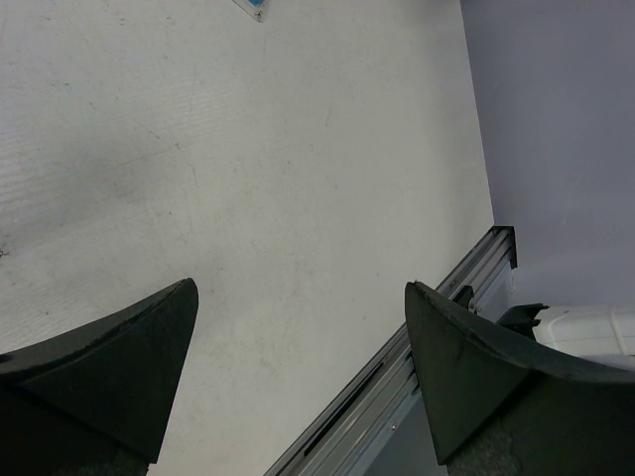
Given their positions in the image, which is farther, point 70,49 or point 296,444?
point 296,444

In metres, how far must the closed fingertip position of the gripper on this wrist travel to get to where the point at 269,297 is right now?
0.234

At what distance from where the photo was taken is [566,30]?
0.610m

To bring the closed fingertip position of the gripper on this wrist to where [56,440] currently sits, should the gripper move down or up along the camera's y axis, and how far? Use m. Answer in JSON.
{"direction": "down", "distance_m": 0.018}

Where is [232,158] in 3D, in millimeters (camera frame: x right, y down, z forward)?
(-73, -74, 343)

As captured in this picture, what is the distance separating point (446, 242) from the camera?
2.066 feet

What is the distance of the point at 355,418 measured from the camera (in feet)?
1.563

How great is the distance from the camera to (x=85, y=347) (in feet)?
0.269

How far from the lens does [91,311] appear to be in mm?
267

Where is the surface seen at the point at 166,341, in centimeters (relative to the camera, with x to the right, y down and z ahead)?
(-4.5, 3.0, 11.8)

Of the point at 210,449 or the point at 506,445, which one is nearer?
the point at 506,445

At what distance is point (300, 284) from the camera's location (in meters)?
0.404

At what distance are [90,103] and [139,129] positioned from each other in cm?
3.4

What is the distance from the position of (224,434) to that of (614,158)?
725 millimetres

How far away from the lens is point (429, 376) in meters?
0.120

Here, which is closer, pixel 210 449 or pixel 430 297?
pixel 430 297

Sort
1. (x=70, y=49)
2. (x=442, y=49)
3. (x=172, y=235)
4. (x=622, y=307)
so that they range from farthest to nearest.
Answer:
(x=442, y=49), (x=622, y=307), (x=172, y=235), (x=70, y=49)

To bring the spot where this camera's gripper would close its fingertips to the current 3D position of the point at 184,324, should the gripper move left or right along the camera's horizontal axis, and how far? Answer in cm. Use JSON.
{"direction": "left", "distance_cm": 4.0}

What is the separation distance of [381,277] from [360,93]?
22.8 centimetres

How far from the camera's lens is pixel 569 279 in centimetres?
78.3

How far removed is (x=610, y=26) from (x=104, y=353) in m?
0.772

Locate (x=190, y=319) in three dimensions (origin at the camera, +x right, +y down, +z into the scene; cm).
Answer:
(-4.5, 2.8, 14.1)

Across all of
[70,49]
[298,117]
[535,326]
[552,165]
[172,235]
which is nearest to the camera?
[70,49]

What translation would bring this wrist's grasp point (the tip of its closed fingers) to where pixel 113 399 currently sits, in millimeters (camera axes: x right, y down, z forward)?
(-41, 19, -61)

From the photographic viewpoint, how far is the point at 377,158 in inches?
19.27

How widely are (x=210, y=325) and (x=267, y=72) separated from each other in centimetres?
23.7

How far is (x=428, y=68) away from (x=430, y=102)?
0.048m
